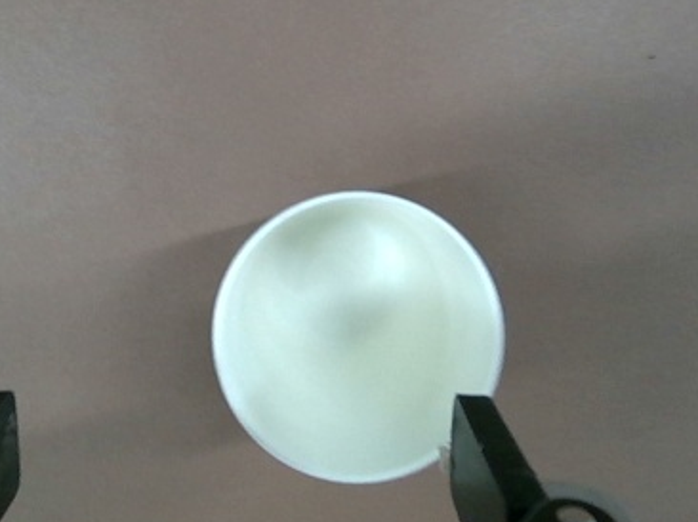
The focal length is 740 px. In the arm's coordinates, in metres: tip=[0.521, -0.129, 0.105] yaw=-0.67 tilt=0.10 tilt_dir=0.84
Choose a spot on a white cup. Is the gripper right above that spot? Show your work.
White cup: pixel (357, 309)
Where the gripper would land: (241, 393)
Gap right in the picture: about 0.038 m
Gap up in the picture: about 0.006 m
Picture right, in the arm's axes = (cos(yaw), sin(yaw)) = (cos(-0.67), sin(-0.67)) = (0.784, -0.621)
Picture up, in the arm's axes = (-sin(yaw), cos(yaw)) = (0.621, 0.784)
Move = gap right * picture right + gap up * picture up = 0.038 * (0.784, -0.621) + 0.006 * (0.621, 0.784) = (0.034, -0.019) m
Target = tip + move = (0.521, -0.129) + (0.034, -0.019) = (0.555, -0.148) m
Length of the move = sqrt(0.034^2 + (-0.019)^2) = 0.039 m
Lined up (within 0.02 m)? 0.039 >= 0.02, so no
